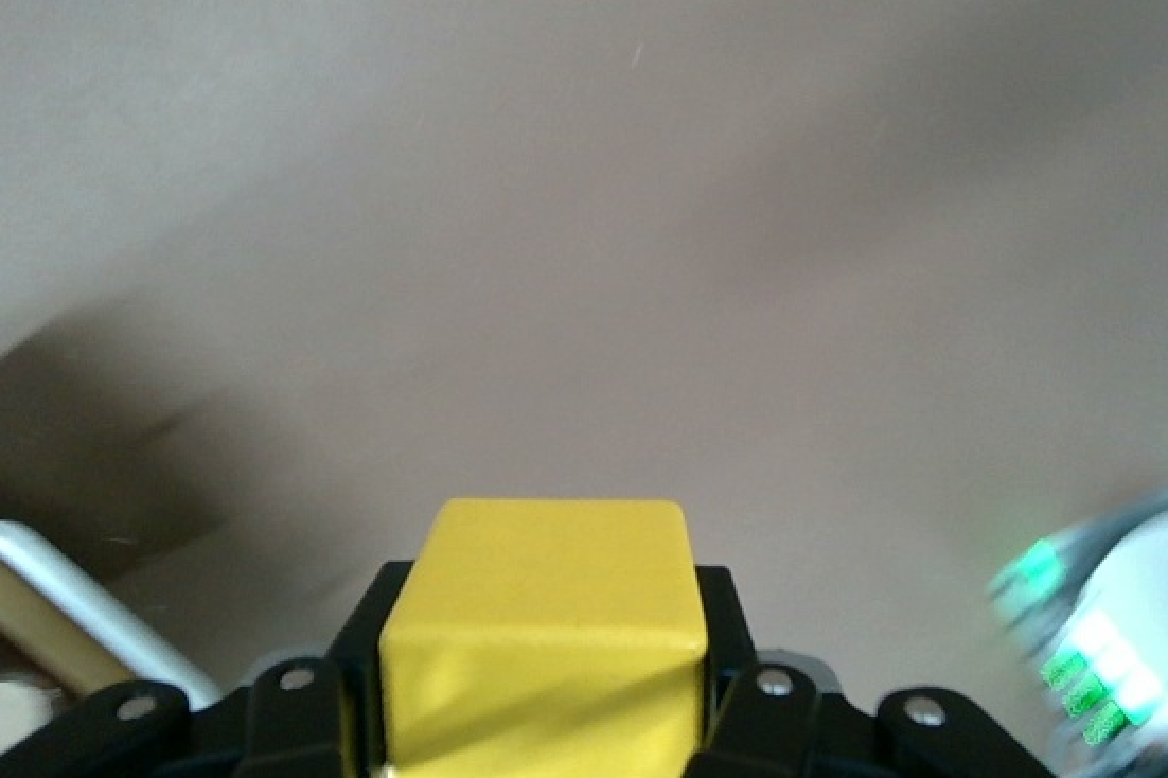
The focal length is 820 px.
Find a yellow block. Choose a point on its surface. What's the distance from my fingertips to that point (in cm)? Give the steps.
Where the fingertips would meet: at (561, 611), depth: about 16.4 cm
Yellow block: at (541, 643), depth: about 12.7 cm
Forward = object depth - fingertip depth = 12.7 - 16.4 = -3.7 cm
Right of the fingertips: about -0.1 cm
Down from the fingertips: about -0.8 cm
Total distance = sqrt(forward^2 + right^2 + down^2) = sqrt((-3.7)^2 + (-0.1)^2 + (-0.8)^2) = 3.8 cm
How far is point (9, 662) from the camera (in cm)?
41.5
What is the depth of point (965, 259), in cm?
52.8
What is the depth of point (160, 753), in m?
0.105
